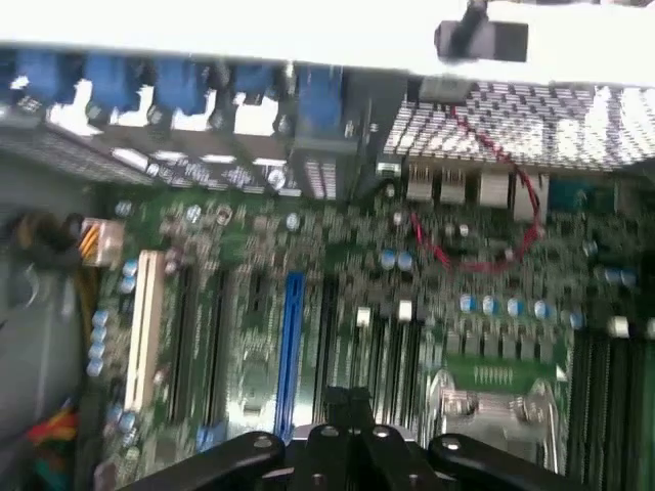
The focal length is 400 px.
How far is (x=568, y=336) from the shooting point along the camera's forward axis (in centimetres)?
22.8

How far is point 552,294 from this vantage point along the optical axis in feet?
0.751

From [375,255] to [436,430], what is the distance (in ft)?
0.338

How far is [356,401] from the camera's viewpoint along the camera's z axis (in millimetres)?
126

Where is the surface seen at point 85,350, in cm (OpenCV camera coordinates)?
(-14.1, 5.8, 23.3)

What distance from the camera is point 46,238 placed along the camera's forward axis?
18.4 cm

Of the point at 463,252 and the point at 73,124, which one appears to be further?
the point at 463,252

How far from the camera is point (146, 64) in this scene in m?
0.119

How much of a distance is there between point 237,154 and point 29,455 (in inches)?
6.74

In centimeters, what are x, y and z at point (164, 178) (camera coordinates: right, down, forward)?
(-8.5, -3.7, 20.9)

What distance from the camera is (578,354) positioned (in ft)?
0.739

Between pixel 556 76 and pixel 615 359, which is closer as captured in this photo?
pixel 556 76

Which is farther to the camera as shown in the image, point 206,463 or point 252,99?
point 252,99

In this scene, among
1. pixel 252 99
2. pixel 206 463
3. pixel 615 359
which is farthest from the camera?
pixel 615 359

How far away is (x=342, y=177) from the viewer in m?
0.168

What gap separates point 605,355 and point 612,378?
1.4 cm

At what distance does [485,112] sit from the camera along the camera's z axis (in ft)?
0.440

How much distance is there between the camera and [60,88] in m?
0.118

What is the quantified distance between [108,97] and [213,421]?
17.8 cm

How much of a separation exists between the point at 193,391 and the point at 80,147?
0.143 meters

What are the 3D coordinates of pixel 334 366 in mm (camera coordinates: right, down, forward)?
(4, 66, 229)

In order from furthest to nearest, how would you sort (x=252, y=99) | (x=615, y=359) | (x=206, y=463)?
1. (x=615, y=359)
2. (x=252, y=99)
3. (x=206, y=463)

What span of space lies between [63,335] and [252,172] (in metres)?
0.143
